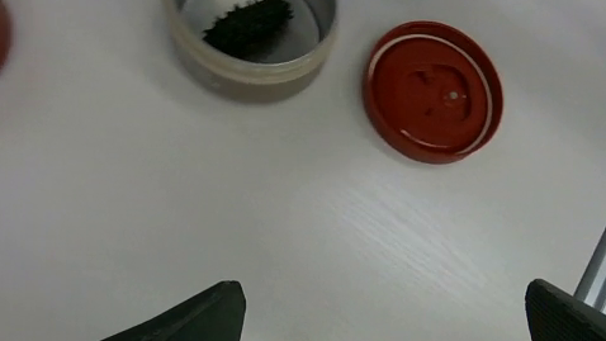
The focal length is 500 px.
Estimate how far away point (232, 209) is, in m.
0.34
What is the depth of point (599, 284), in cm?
41.5
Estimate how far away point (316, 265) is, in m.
0.35
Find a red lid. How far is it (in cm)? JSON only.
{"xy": [434, 90], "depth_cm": 40.2}
